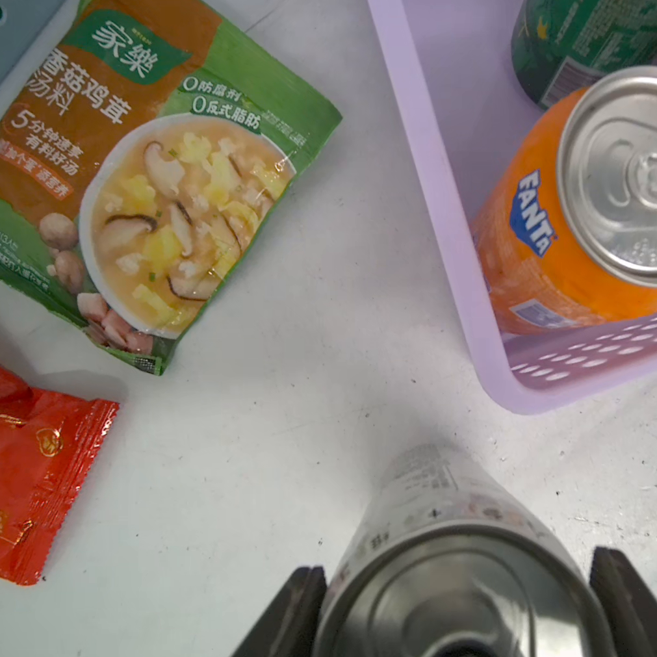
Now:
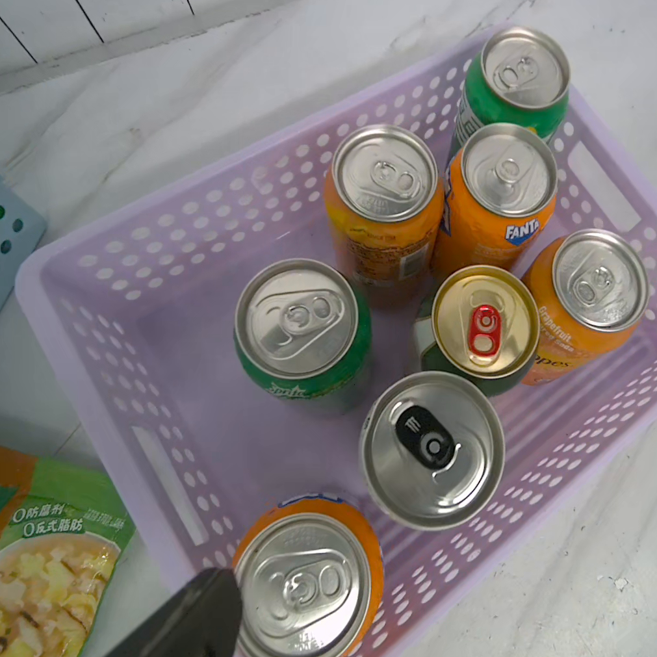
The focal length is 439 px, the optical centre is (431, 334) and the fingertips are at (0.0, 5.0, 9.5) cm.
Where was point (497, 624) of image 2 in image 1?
out of view
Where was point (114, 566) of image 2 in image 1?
[284, 190]
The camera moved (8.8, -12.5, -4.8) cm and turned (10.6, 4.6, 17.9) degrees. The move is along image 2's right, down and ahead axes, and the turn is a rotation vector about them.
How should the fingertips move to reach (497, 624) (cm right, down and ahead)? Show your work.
Same point in image 1: out of view, so can't triangulate
Depth by eye ≈ 28.4 cm
Right of the camera ≈ 4.2 cm
Down from the camera ≈ 17.6 cm
Offset = (right, down, depth) - fingertips = (4.2, 17.6, 28.4) - (0.0, 5.0, 9.5) = (4.2, 12.6, 18.9) cm
Would closing now pinch that exact spot? no
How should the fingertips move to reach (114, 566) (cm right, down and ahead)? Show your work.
Same point in image 1: (284, 190)
Lens distortion: small, but non-square pixels can throw off triangulation
Depth by eye ≈ 25.0 cm
Right of the camera ≈ -18.2 cm
Down from the camera ≈ 12.5 cm
Offset = (right, down, depth) - fingertips = (-18.2, 12.5, 25.0) - (0.0, 5.0, 9.5) = (-18.2, 7.5, 15.5) cm
Would closing now pinch that exact spot? no
